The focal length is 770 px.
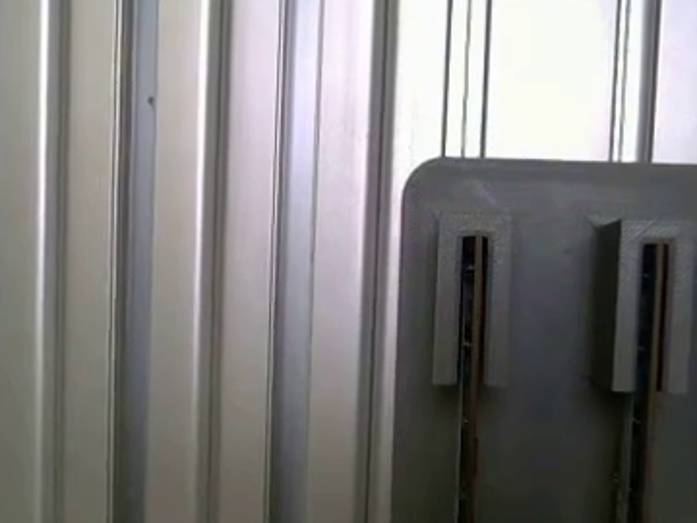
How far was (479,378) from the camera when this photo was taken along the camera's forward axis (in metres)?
0.16

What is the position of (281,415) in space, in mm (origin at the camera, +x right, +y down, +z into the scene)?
(-16, 37, 185)

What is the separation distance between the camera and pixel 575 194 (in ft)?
0.56

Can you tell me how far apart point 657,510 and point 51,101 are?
0.17 meters

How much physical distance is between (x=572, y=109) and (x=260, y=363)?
95 millimetres

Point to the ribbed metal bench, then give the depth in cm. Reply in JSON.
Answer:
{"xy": [20, 252], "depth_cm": 19.4}

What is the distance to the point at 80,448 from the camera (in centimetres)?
19.1

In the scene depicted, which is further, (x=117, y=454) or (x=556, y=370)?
(x=117, y=454)

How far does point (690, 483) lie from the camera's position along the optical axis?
0.17 m

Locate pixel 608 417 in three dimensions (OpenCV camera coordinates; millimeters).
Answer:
(59, 35, 167)

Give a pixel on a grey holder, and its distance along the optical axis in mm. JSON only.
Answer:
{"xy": [560, 504], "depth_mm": 168}

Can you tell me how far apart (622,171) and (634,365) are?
0.150ft

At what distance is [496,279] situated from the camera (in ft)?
0.53

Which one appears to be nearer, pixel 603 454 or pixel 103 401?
pixel 603 454

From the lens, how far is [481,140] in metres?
0.18

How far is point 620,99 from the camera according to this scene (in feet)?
0.58

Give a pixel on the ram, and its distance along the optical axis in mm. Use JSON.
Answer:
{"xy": [467, 349], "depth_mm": 163}

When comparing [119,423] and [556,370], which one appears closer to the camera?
[556,370]

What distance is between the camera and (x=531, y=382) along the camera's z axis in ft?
0.56

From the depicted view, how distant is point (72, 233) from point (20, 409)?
46 millimetres
